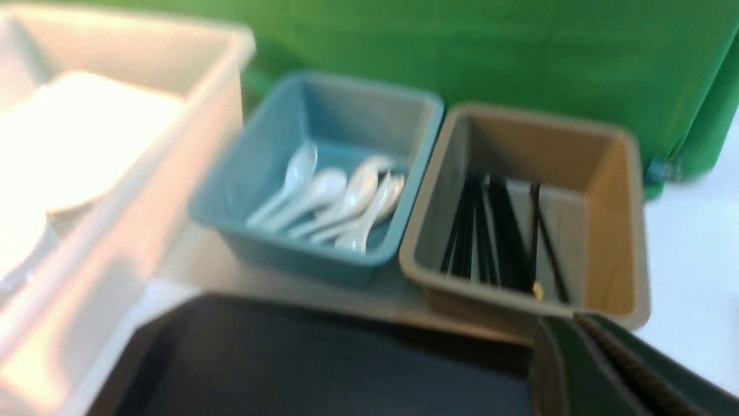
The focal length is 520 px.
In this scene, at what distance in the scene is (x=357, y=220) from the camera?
649mm

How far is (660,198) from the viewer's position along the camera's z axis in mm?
711

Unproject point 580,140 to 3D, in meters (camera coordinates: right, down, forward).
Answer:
(0.259, -0.092, 0.644)

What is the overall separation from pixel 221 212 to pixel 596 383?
0.535 meters

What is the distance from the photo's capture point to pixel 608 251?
0.577 metres

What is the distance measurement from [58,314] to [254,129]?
11.77 inches

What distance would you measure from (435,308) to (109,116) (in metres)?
0.501

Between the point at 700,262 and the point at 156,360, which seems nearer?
the point at 156,360

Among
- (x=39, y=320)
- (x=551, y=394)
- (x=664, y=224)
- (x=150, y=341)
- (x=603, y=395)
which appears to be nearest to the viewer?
(x=603, y=395)

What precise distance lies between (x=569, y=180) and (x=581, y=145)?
0.056 metres

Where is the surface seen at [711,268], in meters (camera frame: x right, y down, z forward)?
(0.409, 0.064, 0.626)

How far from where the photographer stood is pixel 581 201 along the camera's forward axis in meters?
0.698

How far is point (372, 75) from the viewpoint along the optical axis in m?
0.695

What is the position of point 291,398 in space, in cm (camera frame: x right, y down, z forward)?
(-7.3, 17.2, 49.2)

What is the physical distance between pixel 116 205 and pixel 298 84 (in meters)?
0.316

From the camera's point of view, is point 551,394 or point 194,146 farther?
point 194,146

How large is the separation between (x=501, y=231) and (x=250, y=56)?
15.29 inches

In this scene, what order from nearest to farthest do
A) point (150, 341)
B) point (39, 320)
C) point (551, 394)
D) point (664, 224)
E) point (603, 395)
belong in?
point (603, 395), point (551, 394), point (39, 320), point (150, 341), point (664, 224)

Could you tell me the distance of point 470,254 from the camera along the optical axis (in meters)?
0.624

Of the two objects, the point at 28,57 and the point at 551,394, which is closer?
the point at 551,394

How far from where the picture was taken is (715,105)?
60.0 centimetres

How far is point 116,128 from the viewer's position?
68.7 centimetres

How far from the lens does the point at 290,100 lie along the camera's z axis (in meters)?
0.706
